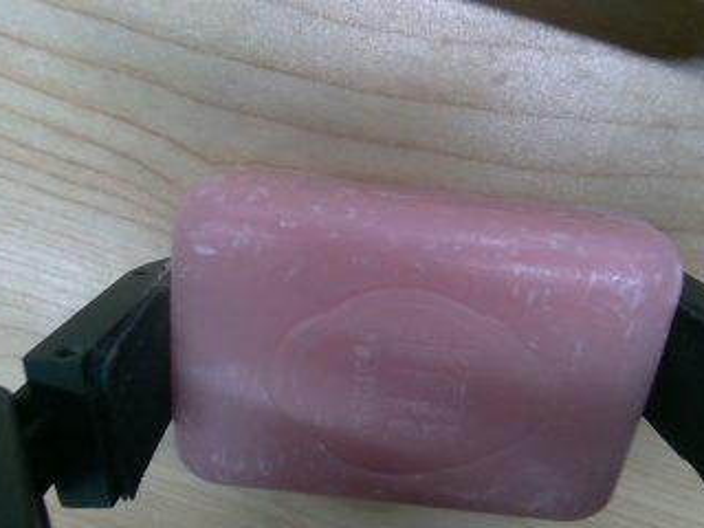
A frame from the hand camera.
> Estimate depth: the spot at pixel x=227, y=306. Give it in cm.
6.8 centimetres, roughly.
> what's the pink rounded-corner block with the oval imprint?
a bar of soap
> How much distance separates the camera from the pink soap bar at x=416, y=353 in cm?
6.7 centimetres, roughly.
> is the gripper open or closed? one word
Open
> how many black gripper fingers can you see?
There are two black gripper fingers.
